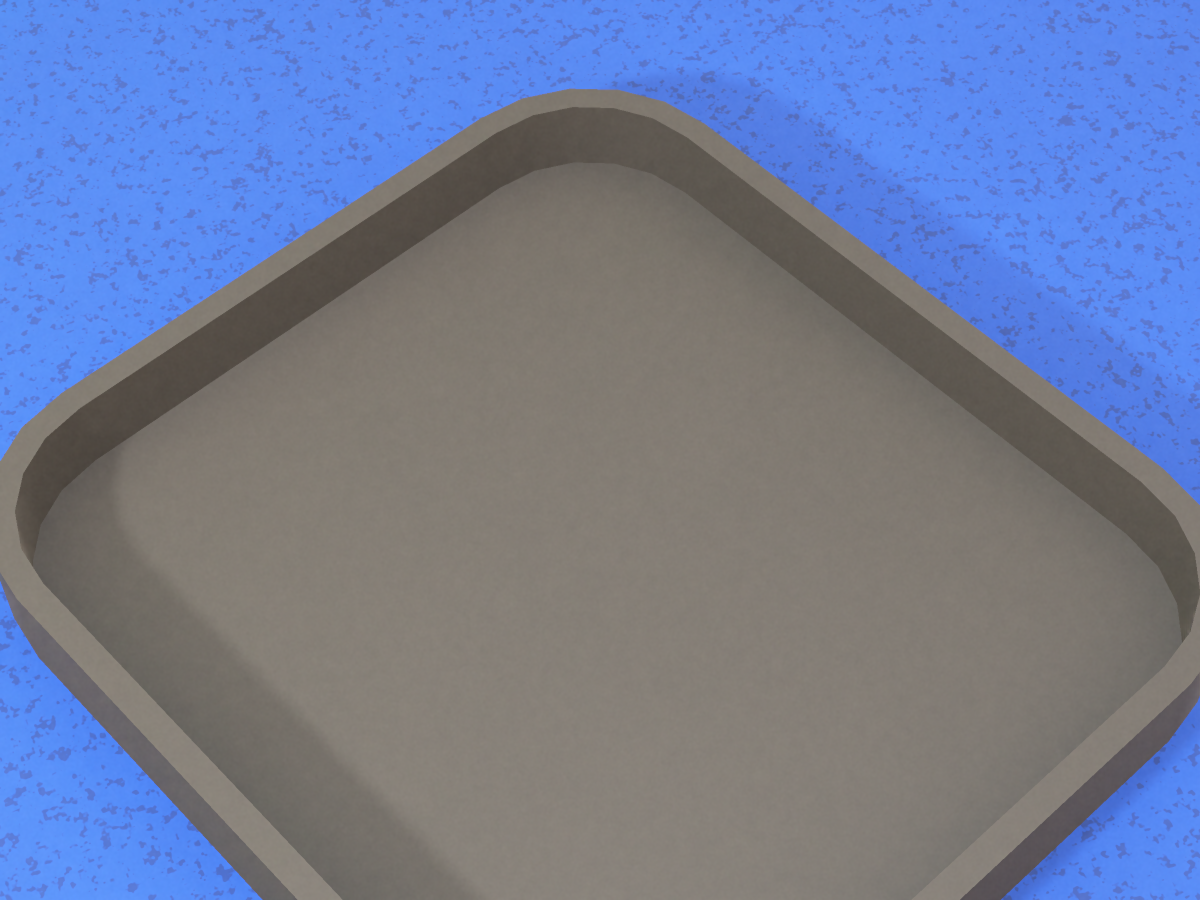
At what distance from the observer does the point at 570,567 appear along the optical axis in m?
0.42

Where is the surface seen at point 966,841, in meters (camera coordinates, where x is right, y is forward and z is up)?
(0.060, 0.391, -0.065)

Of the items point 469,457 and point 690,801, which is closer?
point 690,801

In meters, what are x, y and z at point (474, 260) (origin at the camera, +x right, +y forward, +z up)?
(-0.025, 0.466, 0.037)

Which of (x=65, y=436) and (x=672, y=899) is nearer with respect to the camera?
(x=672, y=899)

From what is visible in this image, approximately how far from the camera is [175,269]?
46.9cm

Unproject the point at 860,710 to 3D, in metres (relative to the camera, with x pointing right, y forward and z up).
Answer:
(0.045, 0.406, -0.045)

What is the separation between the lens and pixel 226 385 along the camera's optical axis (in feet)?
1.47

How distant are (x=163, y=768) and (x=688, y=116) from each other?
0.550 feet

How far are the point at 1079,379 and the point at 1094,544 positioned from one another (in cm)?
4.0

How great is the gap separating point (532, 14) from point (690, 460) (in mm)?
126

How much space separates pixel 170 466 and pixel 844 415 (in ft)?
0.41

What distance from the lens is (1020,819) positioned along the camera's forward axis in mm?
375

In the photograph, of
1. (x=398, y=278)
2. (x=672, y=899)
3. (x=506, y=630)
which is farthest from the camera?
(x=398, y=278)

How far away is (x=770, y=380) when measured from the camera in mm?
448

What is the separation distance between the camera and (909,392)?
44.6 cm

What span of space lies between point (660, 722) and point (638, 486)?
5.0cm

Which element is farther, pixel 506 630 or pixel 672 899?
pixel 506 630

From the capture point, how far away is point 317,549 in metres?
0.43

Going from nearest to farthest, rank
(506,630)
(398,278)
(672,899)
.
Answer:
(672,899)
(506,630)
(398,278)

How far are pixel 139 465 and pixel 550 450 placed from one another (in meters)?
0.08

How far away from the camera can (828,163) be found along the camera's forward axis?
19.12 inches

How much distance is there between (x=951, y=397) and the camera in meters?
0.45
